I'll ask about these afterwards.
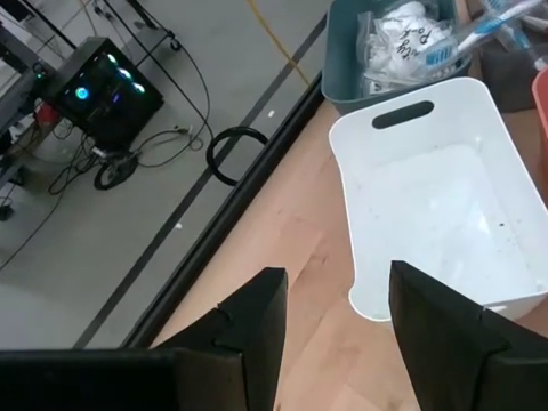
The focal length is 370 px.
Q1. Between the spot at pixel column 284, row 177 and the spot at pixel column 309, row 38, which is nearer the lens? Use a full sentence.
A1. Depth-wise, of the spot at pixel column 309, row 38 and the spot at pixel column 284, row 177, the nearer is the spot at pixel column 284, row 177.

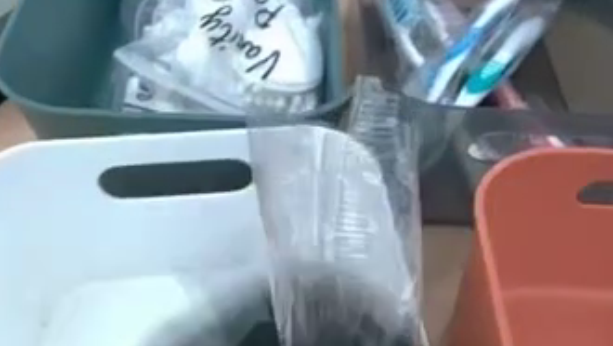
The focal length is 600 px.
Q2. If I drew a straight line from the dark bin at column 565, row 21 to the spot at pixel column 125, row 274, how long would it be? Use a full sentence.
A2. distance from the dark bin at column 565, row 21 to the spot at pixel column 125, row 274 is roughly 0.28m

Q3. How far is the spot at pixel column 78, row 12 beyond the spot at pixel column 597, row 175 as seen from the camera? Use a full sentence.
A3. Behind the spot at pixel column 597, row 175, at a greater camera distance, sits the spot at pixel column 78, row 12, by 0.08m.

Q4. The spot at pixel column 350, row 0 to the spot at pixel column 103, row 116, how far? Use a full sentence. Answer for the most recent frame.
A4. The segment joining the spot at pixel column 350, row 0 and the spot at pixel column 103, row 116 has a length of 0.17m.

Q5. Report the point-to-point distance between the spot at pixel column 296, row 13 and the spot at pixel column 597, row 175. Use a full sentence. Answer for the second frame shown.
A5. The spot at pixel column 296, row 13 and the spot at pixel column 597, row 175 are 0.16m apart.

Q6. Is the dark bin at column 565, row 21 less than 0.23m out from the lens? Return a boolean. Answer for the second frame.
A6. false

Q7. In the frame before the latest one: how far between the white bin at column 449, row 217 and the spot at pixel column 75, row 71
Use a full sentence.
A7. The segment joining the white bin at column 449, row 217 and the spot at pixel column 75, row 71 has a length of 2.28m.

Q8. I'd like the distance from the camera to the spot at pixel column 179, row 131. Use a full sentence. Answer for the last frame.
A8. The spot at pixel column 179, row 131 lies at roughly 0.22m from the camera.

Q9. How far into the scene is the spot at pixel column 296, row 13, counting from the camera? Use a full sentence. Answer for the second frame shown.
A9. The camera is separated from the spot at pixel column 296, row 13 by 0.30m.

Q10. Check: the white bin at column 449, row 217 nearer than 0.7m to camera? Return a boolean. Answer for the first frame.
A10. true

